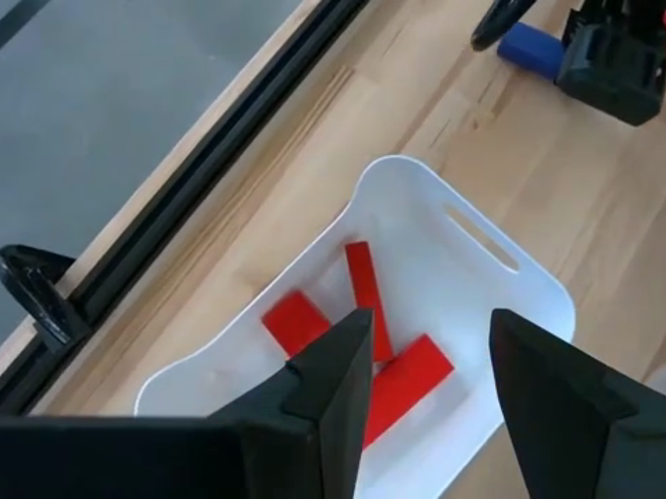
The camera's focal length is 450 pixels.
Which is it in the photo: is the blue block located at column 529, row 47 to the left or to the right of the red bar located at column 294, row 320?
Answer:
right
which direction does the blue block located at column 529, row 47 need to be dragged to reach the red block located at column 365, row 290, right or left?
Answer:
left
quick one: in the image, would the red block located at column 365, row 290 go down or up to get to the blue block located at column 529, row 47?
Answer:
up
